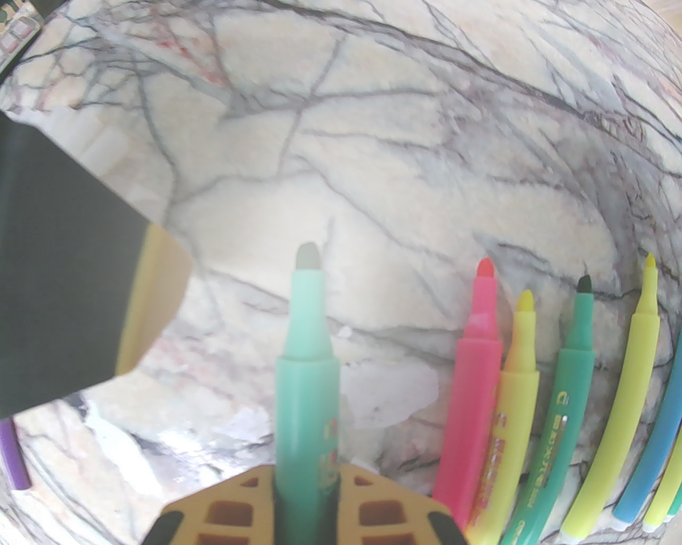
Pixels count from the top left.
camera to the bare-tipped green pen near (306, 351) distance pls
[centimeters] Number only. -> 7.5
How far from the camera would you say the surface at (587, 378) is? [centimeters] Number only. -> 8.6
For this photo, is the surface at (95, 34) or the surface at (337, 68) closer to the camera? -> surface at (337, 68)
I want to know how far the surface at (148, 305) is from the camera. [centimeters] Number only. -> 7.1
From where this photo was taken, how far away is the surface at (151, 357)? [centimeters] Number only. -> 12.8
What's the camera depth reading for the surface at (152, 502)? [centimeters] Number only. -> 12.0
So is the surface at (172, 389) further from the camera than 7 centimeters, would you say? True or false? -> true
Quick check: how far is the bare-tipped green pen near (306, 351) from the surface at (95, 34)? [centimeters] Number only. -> 25.9
